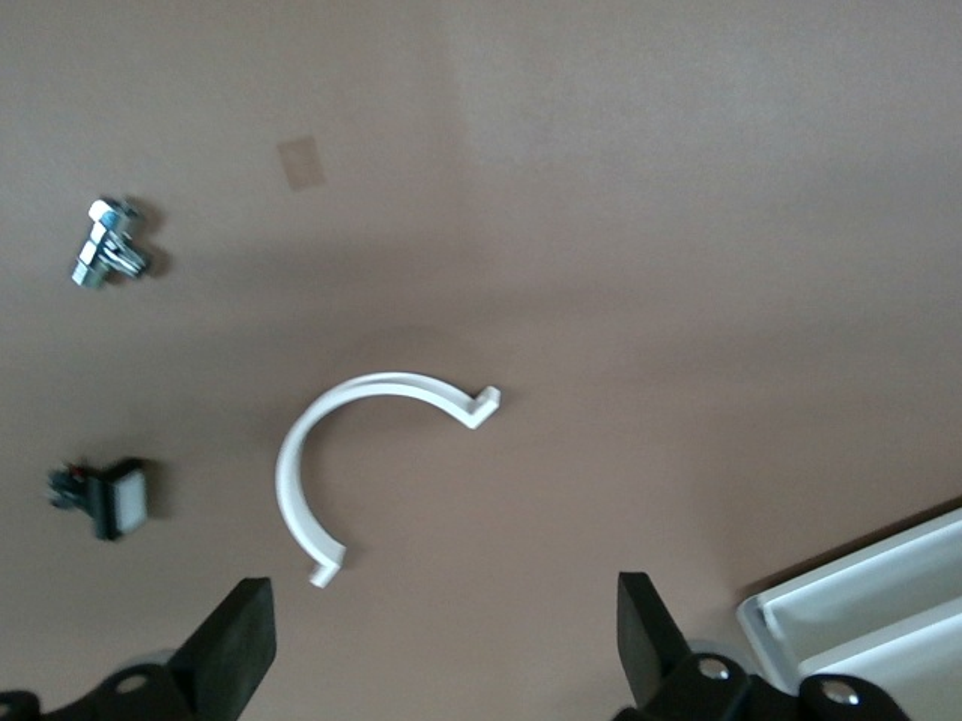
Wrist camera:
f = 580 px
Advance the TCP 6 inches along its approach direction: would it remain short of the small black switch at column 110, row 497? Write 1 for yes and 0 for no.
1

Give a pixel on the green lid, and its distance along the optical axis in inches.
There isn't a green lid in this view.

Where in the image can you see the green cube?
I don't see any green cube in this image.

